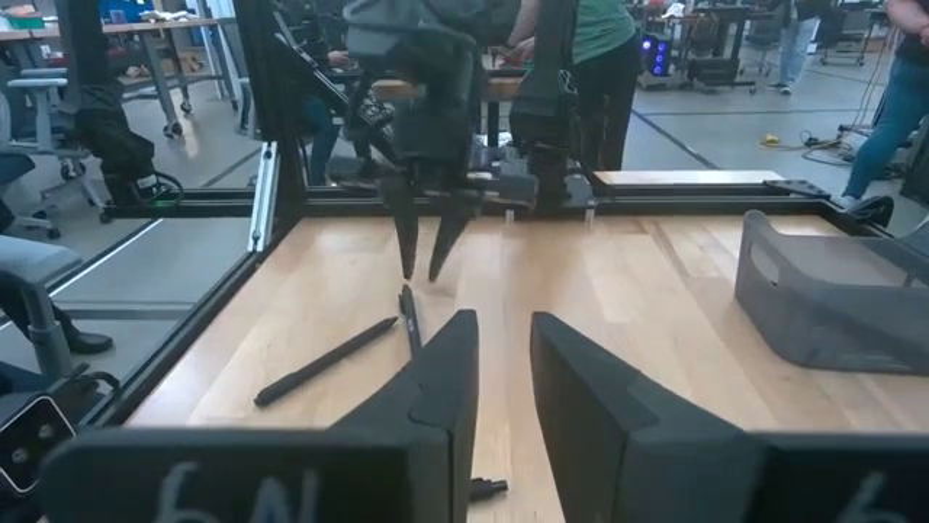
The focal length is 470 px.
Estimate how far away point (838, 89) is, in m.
4.608
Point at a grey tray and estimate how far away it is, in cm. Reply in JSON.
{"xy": [831, 289], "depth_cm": 33.9}
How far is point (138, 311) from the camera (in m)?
2.003
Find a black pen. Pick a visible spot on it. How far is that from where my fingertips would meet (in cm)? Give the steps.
Where the fingertips would meet: at (510, 340), depth ≈ 10.9 cm
Black pen: at (282, 387), depth ≈ 36.3 cm
Forward = object depth - fingertip depth = 36.3 - 10.9 = 25.4 cm
Right of the fingertips ≈ -15.2 cm
Down from the fingertips ≈ 8.0 cm
Distance = sqrt(forward^2 + right^2 + down^2) = sqrt(25.4^2 + (-15.2)^2 + 8.0^2) = 30.7 cm
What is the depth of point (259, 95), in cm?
59.5
